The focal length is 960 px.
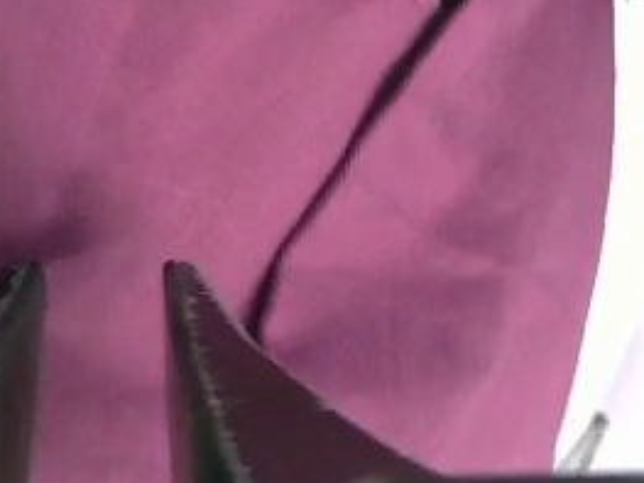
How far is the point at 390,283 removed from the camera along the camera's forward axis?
0.811 feet

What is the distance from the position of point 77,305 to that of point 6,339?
4.2 cm

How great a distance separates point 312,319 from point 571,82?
0.14 meters

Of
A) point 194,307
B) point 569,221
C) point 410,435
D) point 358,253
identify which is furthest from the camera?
point 569,221

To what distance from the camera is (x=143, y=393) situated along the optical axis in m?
0.17

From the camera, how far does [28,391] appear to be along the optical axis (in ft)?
0.43

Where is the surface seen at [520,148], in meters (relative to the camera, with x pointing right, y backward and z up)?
(0.057, -0.293, 0.028)

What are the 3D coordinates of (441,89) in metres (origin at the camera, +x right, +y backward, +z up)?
(0.029, -0.241, 0.038)

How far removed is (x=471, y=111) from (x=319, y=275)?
72 mm

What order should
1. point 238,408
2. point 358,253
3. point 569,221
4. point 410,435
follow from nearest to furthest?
1. point 238,408
2. point 358,253
3. point 410,435
4. point 569,221

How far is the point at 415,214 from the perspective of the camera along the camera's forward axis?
25.0 cm

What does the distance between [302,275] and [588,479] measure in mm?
177

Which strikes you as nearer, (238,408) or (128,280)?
(238,408)

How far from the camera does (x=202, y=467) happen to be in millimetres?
84

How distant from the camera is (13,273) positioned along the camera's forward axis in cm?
13.1

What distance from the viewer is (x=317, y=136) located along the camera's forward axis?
19.8 centimetres

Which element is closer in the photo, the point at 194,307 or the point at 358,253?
the point at 194,307

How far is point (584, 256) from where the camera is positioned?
13.78 inches

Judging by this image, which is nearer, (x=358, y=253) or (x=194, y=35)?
(x=194, y=35)

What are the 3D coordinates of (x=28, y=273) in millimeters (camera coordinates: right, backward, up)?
(-41, -132, -5)

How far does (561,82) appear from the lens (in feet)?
1.01

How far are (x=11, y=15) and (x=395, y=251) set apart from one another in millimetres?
146

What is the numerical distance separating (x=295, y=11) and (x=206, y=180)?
3.6 centimetres
